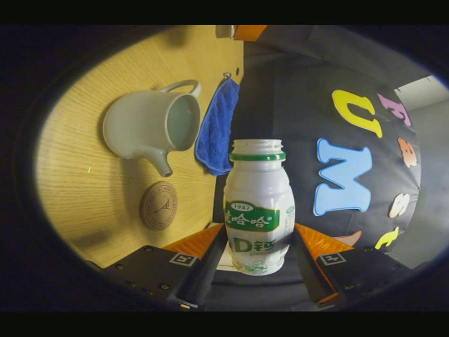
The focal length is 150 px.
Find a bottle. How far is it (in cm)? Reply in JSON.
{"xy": [259, 205], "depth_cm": 10.0}
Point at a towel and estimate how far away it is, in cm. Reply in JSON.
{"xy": [211, 149], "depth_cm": 37.4}
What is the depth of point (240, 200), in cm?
10.3
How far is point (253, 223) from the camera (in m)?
0.10
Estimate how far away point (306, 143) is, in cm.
54.5
